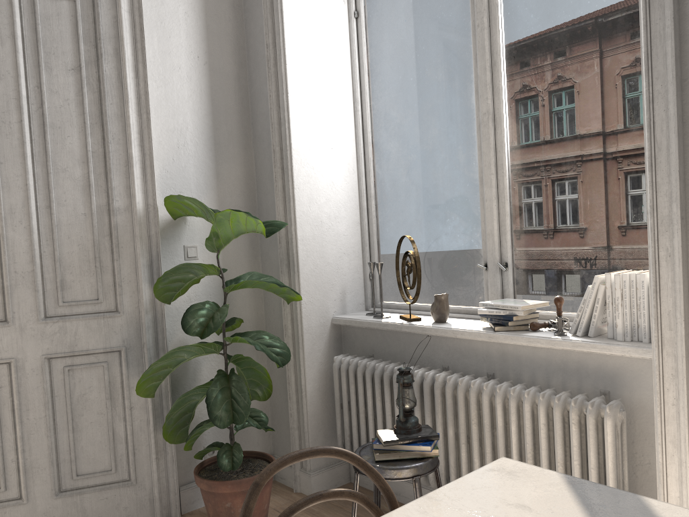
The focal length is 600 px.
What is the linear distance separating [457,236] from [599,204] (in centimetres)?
74

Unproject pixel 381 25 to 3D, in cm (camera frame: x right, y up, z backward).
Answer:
(20, 131, -328)

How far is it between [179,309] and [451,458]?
155 centimetres

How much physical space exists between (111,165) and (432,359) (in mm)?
1825

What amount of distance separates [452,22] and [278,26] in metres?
0.90

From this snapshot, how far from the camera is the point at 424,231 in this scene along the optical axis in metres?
3.15

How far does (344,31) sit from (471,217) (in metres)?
1.33

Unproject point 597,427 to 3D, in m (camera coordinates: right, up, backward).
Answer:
(0.90, -0.58, -2.11)

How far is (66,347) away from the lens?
2881 mm

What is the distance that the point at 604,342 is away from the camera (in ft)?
7.06

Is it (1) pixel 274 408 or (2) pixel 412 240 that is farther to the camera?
(1) pixel 274 408

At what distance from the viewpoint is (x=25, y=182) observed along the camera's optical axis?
9.22 feet

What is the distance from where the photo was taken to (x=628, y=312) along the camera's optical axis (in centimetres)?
213

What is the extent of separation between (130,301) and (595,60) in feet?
7.78

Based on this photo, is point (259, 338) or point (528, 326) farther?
point (259, 338)

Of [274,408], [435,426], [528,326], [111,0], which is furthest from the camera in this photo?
[274,408]

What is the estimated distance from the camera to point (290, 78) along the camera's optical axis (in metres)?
3.13

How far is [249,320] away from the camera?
3.38 metres

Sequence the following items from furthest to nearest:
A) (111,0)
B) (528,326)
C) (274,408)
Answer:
(274,408) > (111,0) > (528,326)

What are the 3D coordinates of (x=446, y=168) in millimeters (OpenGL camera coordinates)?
(514, 479, -3009)

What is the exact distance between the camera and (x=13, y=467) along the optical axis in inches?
112

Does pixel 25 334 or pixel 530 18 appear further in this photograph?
pixel 25 334

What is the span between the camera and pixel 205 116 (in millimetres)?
3211
